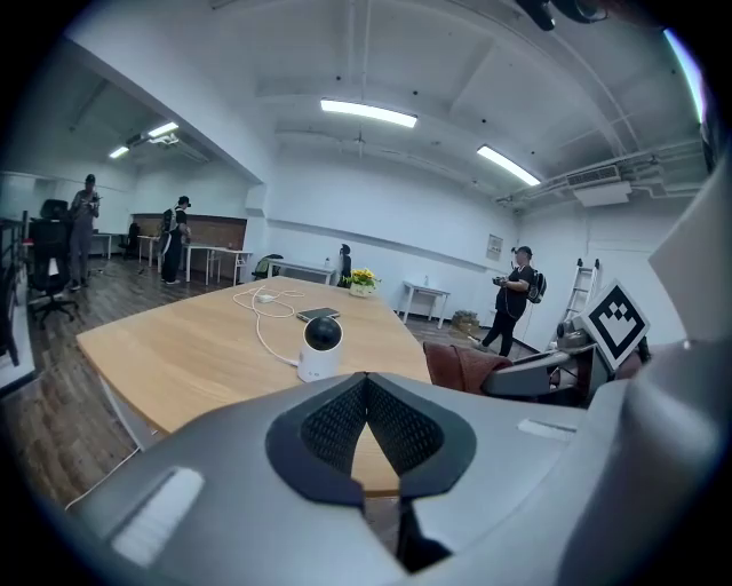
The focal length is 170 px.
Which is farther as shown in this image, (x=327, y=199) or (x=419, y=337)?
(x=327, y=199)

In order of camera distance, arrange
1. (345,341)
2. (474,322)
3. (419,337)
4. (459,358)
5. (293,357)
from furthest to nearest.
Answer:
(474,322)
(419,337)
(345,341)
(293,357)
(459,358)

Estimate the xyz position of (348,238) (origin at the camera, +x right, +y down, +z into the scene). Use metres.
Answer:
(-0.316, -0.982, 3.245)

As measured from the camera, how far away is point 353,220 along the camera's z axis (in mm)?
3135

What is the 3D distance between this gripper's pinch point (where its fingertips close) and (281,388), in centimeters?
22.1

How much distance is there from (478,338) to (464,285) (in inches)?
46.36

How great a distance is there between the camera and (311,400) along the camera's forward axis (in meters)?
0.069

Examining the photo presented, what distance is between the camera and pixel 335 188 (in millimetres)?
3007

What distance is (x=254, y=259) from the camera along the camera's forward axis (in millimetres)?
3111

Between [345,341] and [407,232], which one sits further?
[407,232]

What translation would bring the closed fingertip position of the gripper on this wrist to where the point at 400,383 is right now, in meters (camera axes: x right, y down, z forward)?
(0.012, -0.001, -0.022)

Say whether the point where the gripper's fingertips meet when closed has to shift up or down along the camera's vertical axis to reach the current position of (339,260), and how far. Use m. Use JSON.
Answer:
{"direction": "up", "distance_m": 0.596}

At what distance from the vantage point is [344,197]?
9.999 ft

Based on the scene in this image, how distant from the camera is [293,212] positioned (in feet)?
9.990

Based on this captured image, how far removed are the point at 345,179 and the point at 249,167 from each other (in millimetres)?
1729

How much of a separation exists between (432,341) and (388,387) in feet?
8.885

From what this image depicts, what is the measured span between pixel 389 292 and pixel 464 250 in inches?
73.81

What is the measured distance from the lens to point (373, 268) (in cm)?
336.0

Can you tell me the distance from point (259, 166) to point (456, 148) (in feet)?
11.447

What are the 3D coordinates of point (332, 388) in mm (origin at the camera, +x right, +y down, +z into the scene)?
(-17, 51, 81)

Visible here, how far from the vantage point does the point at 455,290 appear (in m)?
3.516

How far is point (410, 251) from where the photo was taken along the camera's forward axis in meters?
3.333

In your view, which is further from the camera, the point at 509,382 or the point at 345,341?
the point at 345,341

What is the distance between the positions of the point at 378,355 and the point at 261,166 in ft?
11.956

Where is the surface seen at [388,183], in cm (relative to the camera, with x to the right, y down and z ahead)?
(46.0, -206.0, 303.8)

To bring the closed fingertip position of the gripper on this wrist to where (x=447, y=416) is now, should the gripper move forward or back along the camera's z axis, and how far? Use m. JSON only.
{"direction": "back", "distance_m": 0.050}

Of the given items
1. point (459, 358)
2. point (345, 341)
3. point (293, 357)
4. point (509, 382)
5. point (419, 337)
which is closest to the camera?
point (509, 382)
